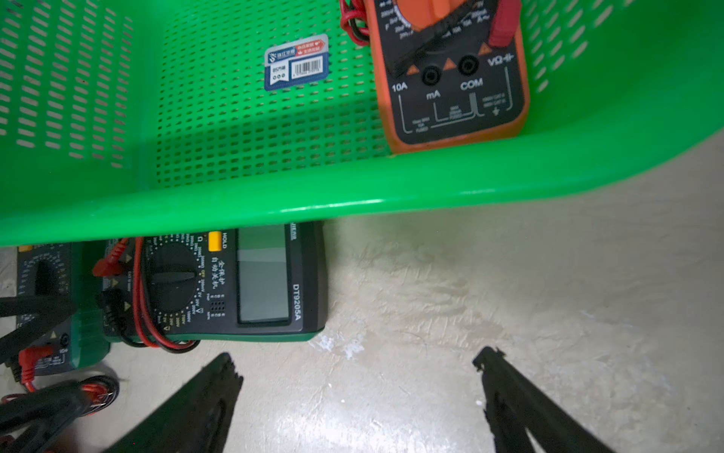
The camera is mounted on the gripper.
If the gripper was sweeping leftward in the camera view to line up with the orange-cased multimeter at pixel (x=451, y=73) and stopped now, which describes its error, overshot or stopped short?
overshot
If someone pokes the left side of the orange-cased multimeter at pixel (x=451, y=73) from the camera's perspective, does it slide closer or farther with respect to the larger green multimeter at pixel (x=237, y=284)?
farther
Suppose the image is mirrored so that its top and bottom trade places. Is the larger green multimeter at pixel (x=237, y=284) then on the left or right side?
left
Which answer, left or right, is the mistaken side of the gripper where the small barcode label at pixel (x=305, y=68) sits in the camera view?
right
